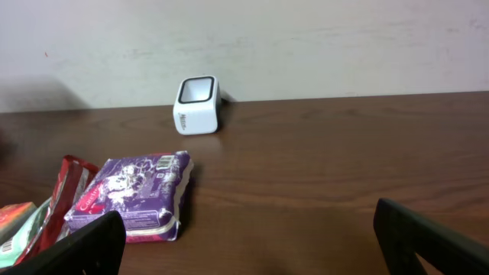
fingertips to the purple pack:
242 millimeters
